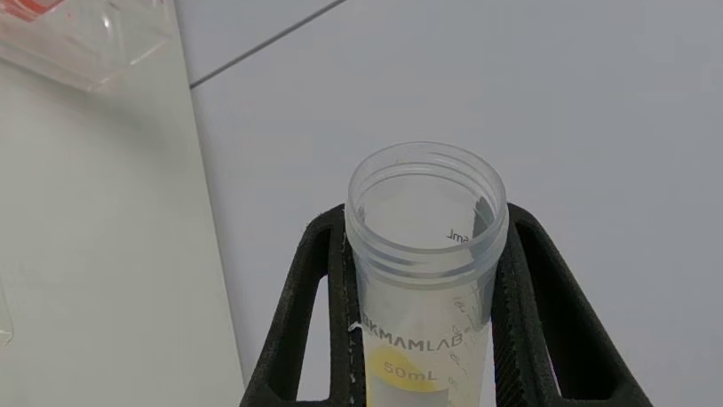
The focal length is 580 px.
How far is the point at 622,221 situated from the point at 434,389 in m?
0.226

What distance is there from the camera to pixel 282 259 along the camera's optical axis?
0.405m

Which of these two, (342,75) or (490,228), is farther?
(342,75)

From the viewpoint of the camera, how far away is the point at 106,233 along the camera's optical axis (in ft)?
1.107

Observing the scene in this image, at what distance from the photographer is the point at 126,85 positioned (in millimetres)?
404

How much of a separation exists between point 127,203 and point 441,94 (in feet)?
0.681

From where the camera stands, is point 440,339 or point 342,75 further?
point 342,75

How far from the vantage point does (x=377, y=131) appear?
388 mm

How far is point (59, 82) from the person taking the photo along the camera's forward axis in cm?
35.1

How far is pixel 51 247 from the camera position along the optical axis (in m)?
0.302

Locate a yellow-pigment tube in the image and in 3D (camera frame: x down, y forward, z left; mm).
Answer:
(423, 313), at (22, 112, -12)

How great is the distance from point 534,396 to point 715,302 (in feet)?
0.828

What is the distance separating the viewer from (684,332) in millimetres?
286

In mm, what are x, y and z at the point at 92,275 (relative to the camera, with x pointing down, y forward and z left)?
(40, 317, 147)

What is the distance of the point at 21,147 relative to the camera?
0.310 meters

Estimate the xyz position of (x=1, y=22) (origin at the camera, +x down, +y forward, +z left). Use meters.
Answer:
(-0.091, 0.302, 0.182)

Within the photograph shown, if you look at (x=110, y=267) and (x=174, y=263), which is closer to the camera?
(x=110, y=267)

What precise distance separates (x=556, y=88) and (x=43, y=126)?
0.291 m
